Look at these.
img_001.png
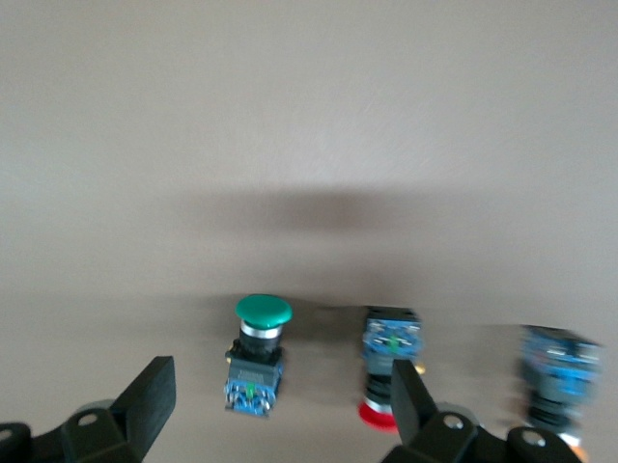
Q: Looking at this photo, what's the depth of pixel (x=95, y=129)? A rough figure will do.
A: Approximately 27 cm.
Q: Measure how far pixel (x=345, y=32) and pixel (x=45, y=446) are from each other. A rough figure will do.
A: Approximately 26 cm.
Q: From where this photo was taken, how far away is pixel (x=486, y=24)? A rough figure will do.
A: Approximately 24 cm.
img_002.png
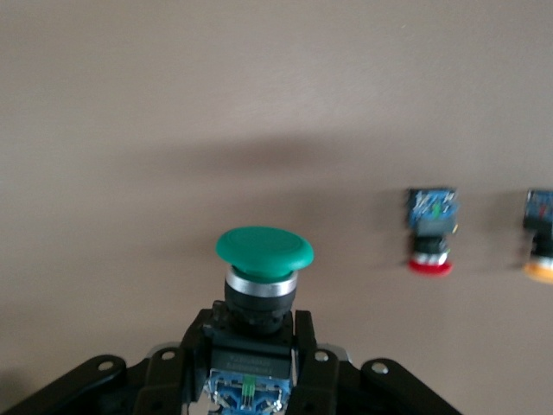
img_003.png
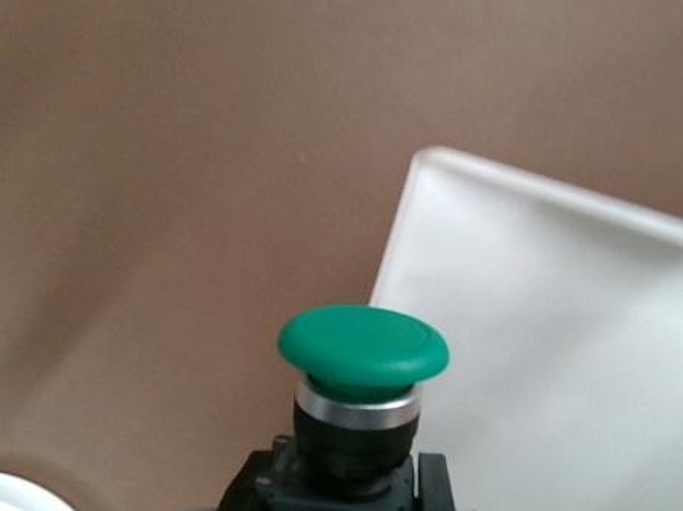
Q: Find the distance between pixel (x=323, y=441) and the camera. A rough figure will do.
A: Approximately 13 cm.
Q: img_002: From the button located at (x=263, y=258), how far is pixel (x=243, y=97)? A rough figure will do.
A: Approximately 20 cm.
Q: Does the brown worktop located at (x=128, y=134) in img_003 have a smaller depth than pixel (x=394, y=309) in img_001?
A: No.
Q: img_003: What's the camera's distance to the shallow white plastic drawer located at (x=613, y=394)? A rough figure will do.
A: Approximately 23 cm.
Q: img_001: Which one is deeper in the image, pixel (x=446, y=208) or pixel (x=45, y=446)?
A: Pixel (x=446, y=208).
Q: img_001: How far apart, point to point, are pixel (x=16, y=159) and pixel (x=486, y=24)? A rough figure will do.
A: Approximately 34 cm.
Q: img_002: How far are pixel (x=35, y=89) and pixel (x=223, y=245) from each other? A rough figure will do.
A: Approximately 28 cm.
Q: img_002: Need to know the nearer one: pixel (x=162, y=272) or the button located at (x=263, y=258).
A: The button located at (x=263, y=258).
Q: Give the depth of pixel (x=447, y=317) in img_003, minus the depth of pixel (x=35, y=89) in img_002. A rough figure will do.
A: -6 cm.
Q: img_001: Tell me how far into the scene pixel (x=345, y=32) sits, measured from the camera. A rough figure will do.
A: Approximately 25 cm.
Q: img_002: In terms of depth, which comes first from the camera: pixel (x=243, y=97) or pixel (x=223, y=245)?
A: Pixel (x=223, y=245).
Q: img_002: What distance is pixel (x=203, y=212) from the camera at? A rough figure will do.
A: Approximately 32 cm.
